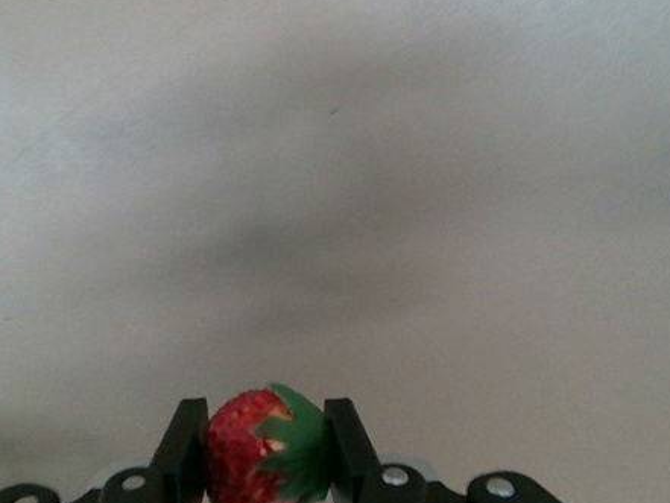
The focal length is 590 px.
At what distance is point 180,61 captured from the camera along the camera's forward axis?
0.28 metres

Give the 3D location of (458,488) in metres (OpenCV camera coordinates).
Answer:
(0.070, 0.134, 0.346)

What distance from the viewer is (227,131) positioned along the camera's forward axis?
293mm

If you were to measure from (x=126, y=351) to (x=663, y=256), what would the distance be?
294 mm

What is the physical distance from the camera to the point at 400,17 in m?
0.26

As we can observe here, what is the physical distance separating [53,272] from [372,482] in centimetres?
29.0

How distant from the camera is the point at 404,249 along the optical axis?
0.30 metres

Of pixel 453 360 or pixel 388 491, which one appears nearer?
pixel 388 491

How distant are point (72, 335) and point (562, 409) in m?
0.28

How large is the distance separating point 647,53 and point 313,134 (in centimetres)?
15.0

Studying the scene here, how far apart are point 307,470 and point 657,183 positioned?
0.21 metres

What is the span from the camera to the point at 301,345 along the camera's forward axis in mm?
331

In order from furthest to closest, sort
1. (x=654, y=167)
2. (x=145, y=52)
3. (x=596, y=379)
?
(x=596, y=379), (x=145, y=52), (x=654, y=167)

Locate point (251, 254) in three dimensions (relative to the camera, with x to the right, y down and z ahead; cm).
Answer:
(-4.5, 0.1, 31.6)

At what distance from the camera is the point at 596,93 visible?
10.08 inches

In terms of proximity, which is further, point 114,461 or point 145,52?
point 114,461

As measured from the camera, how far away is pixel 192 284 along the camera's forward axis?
330mm

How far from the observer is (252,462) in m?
0.13

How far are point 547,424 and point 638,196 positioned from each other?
0.423 feet

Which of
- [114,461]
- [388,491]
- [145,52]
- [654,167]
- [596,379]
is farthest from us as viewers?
[114,461]

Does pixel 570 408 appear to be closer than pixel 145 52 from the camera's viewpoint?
No

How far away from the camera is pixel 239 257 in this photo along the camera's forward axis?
0.32 meters

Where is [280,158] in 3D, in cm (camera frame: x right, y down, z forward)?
(-2.8, -4.7, 29.3)
